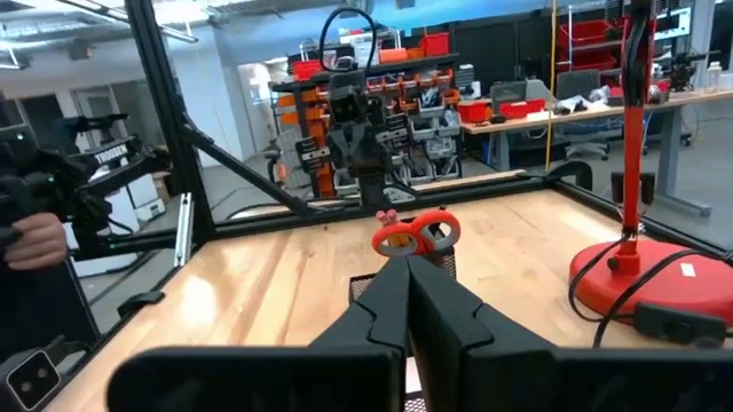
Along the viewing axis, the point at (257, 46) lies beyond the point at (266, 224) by 151.6 inches.
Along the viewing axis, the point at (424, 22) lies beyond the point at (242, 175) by 142.5 inches.
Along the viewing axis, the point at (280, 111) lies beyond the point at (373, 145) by 82.0 inches.
